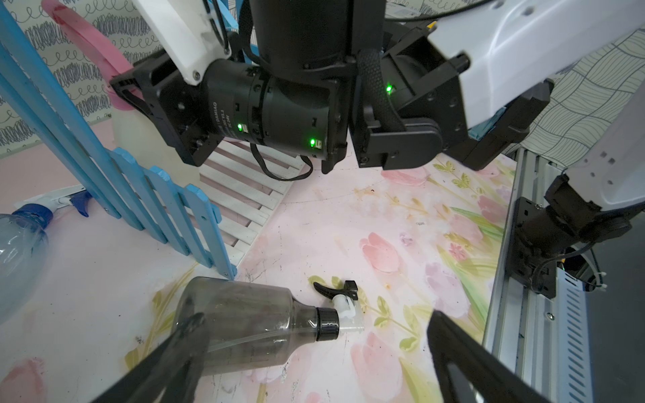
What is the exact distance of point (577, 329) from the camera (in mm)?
334

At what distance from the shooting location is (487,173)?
52.2 centimetres

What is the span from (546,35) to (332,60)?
13.0 centimetres

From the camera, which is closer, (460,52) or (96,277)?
(460,52)

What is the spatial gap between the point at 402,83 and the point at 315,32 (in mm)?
74

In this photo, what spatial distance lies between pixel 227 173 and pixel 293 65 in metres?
0.290

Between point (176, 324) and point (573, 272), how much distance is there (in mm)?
605

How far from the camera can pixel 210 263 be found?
0.981 feet

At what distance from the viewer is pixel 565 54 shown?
0.145m

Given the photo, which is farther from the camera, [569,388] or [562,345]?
[562,345]

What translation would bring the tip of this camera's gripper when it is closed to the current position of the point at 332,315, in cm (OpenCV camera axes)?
(1.6, 7.5, 15.9)

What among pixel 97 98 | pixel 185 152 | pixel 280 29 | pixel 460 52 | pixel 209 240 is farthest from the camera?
pixel 97 98

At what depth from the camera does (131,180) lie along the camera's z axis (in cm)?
20.7

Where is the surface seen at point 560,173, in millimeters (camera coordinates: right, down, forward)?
(611, -54, 569)

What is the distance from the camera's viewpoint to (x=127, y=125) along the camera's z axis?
0.243m

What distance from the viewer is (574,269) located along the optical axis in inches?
15.66

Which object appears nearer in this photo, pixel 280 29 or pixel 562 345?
pixel 280 29

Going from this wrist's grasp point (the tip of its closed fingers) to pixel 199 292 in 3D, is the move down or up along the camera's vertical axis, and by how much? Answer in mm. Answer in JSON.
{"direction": "down", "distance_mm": 37}

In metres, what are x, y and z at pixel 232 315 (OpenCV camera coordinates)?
(-0.080, 0.104, 0.211)

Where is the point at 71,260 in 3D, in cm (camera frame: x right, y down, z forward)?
(-31.0, 7.5, 28.3)

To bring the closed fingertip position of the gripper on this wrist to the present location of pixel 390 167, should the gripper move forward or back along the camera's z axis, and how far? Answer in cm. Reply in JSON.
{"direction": "forward", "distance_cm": 7.2}

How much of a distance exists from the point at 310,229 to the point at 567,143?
676mm

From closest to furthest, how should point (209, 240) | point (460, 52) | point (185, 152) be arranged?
point (460, 52) → point (185, 152) → point (209, 240)

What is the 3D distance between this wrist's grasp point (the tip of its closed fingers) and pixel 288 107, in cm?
12.3

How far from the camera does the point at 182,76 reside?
0.522ft

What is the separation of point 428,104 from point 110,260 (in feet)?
1.284

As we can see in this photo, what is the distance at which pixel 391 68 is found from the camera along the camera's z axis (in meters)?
0.169
